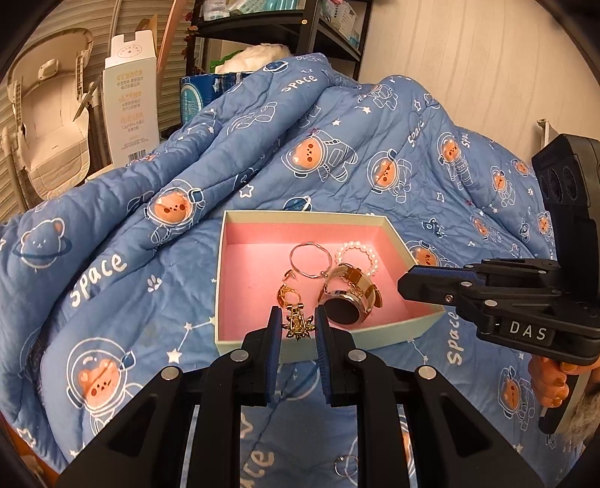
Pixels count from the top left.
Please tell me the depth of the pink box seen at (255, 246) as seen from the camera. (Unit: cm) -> 27.1
